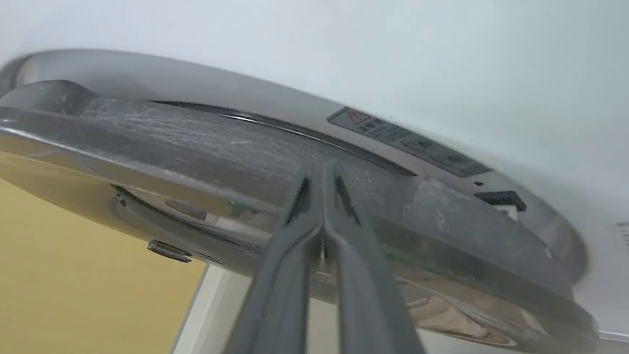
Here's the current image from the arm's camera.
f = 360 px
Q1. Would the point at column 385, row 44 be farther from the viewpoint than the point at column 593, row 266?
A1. Nope.

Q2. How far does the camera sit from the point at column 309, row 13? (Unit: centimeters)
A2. 8.8 cm.

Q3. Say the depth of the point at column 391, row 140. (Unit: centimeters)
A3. 13.1 cm.

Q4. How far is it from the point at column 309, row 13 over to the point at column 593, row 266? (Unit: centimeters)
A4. 21.7 cm.

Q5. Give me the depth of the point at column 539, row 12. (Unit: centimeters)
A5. 7.0 cm.

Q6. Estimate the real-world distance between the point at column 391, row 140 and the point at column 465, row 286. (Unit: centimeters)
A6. 5.5 cm.

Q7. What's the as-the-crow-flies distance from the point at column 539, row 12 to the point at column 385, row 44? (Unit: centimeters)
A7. 3.5 cm.

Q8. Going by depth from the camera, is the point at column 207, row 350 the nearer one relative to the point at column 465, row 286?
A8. Nope.

